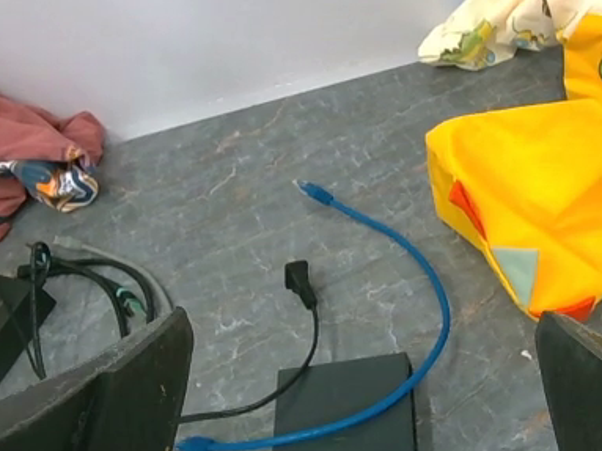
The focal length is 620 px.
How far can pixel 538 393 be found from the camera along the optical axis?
407 millimetres

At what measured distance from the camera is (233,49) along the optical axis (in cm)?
70.2

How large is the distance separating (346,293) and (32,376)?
303 mm

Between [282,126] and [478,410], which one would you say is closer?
[478,410]

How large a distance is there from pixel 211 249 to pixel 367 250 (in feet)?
0.524

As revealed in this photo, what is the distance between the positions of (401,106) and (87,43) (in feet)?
1.151

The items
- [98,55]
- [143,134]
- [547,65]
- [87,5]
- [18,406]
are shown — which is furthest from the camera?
[143,134]

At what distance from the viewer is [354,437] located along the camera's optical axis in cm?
41.0

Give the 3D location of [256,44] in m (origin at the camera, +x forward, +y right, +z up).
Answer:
(0.697, -0.047, 0.200)

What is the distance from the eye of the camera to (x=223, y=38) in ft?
2.272

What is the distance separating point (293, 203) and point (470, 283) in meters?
0.203

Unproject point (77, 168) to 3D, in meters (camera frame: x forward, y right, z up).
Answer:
(0.683, -0.234, 0.060)

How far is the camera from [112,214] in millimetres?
696

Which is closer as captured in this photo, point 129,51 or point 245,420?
point 245,420

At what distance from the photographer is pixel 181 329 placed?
0.146 m

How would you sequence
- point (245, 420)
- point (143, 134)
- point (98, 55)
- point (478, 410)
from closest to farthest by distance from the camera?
point (478, 410)
point (245, 420)
point (98, 55)
point (143, 134)

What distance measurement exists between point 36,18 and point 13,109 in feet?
0.361

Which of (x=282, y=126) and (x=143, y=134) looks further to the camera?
(x=143, y=134)

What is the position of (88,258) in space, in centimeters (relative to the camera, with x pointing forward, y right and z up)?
(65.9, -21.6, -3.5)

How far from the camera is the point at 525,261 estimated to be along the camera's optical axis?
39.5cm

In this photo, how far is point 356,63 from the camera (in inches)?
27.75

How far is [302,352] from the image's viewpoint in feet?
1.632

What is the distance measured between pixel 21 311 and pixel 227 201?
0.715 feet
